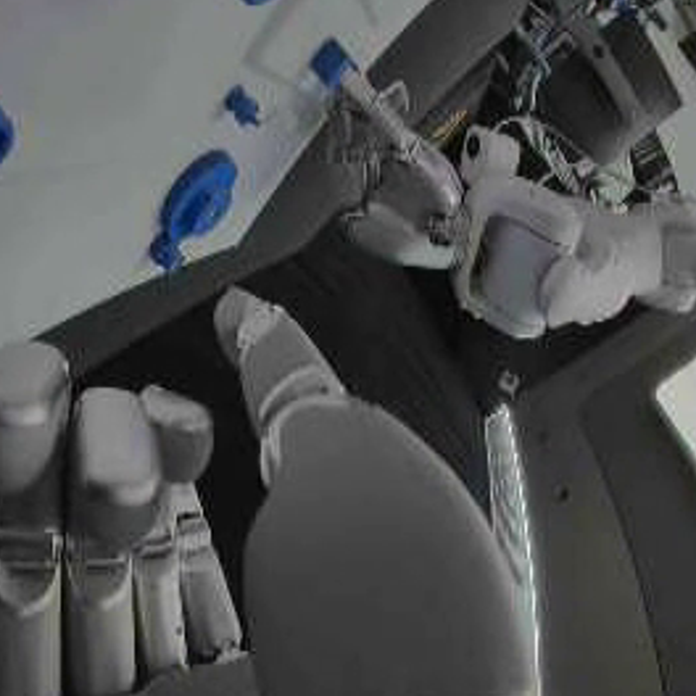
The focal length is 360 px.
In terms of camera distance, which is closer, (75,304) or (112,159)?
(112,159)

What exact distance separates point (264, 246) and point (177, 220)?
12.65 inches

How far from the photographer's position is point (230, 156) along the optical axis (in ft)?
0.734

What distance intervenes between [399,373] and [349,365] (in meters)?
0.529

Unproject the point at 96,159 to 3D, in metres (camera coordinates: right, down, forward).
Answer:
(-0.102, -0.073, 0.123)

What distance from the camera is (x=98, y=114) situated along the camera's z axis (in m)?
0.109

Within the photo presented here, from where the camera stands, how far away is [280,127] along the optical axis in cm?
26.0

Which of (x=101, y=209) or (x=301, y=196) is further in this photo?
(x=301, y=196)

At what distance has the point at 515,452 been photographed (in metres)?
2.860

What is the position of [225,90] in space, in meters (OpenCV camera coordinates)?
(-0.057, -0.114, 0.170)

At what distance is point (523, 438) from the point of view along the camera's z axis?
288.7cm

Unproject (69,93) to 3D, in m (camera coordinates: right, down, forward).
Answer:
(-0.087, -0.078, 0.089)

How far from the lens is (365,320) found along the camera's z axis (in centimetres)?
194.4

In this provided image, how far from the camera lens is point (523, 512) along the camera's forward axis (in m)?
2.359

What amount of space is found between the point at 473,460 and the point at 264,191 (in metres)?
2.587

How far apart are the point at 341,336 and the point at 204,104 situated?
4.838 ft

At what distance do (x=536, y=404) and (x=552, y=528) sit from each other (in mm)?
1071

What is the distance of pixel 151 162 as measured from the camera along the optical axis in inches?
6.33

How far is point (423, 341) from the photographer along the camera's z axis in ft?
8.881

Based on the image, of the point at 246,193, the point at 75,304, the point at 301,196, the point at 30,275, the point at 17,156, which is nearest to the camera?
the point at 17,156

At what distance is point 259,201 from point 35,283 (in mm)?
249

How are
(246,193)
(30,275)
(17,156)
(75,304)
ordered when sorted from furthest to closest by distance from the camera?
(246,193) > (75,304) > (30,275) > (17,156)

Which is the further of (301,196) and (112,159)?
(301,196)
